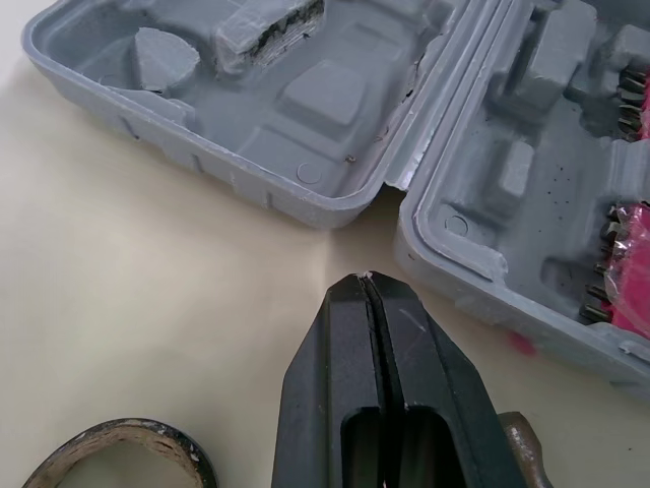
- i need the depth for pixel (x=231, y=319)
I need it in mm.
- ~107 mm
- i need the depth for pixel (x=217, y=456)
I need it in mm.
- ~92 mm
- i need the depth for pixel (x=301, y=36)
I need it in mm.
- ~146 mm
